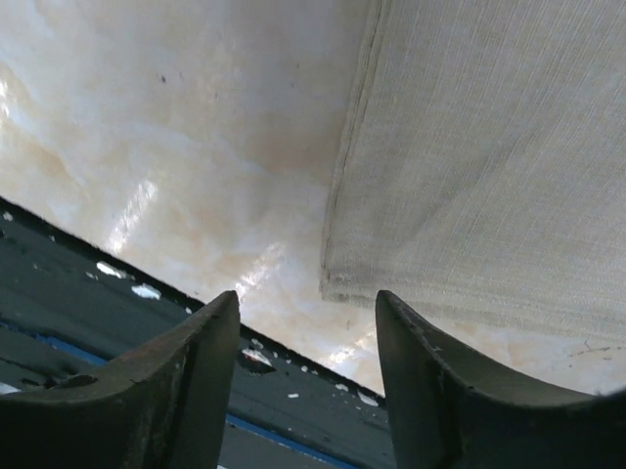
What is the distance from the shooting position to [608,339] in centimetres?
18.3

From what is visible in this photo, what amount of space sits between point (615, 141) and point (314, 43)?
96 mm

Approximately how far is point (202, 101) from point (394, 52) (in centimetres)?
5.8

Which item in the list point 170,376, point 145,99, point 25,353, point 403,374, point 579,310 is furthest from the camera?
point 25,353

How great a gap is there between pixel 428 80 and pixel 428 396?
8.6 centimetres

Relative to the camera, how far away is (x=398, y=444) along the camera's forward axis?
108mm

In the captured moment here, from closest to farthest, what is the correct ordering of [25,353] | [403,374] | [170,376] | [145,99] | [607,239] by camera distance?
1. [170,376]
2. [403,374]
3. [145,99]
4. [607,239]
5. [25,353]

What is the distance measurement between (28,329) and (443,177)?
0.637 ft

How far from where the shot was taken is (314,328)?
190 mm

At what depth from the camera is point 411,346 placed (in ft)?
0.308

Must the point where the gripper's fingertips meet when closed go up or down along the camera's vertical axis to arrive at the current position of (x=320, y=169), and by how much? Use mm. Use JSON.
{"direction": "up", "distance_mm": 43}

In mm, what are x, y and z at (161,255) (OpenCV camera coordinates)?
(-60, 8, 169)

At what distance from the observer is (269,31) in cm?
11.5

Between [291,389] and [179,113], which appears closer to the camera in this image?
[179,113]

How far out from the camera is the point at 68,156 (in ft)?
0.469

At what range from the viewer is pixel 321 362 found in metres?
0.206

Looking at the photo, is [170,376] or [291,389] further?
[291,389]

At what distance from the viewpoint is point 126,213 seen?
156 millimetres

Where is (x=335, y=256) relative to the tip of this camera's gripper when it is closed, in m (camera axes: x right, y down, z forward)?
(0.011, -0.013, 0.014)

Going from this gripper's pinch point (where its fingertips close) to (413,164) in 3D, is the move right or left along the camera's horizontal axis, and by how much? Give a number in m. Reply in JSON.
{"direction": "right", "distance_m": 0.035}

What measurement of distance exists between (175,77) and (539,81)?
0.343 feet

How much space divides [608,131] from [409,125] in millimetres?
60

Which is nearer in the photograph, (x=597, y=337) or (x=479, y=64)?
(x=479, y=64)

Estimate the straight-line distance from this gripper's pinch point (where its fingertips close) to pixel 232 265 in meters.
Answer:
0.038

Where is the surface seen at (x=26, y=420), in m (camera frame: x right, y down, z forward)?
(-0.029, 0.019, 0.043)

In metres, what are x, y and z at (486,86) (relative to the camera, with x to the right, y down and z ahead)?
(0.050, -0.042, 0.120)

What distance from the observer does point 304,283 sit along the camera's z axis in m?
0.173
